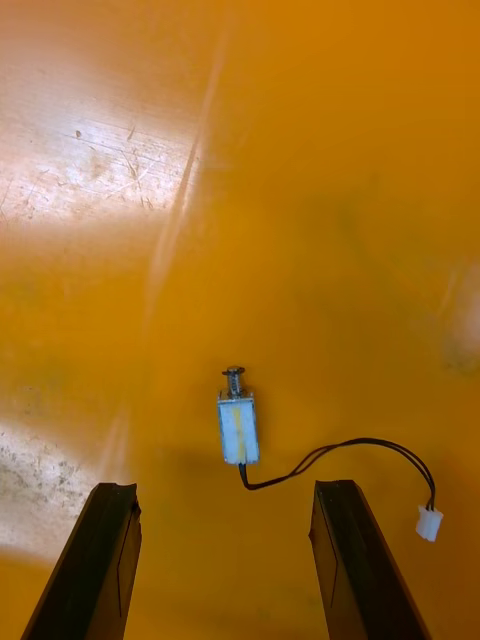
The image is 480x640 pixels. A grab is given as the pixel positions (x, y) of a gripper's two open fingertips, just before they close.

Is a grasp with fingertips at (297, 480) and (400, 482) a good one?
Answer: No

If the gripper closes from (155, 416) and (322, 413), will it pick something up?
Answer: Yes

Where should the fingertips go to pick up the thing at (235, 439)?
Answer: [[185, 411], [292, 405]]

